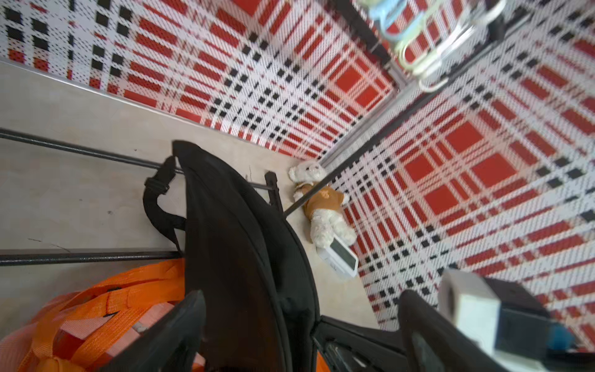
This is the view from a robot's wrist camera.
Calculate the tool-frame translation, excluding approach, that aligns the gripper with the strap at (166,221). It's 0.252 m left and 0.148 m down in the gripper's frame.
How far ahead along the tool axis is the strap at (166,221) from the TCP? That'd be 0.258 m.
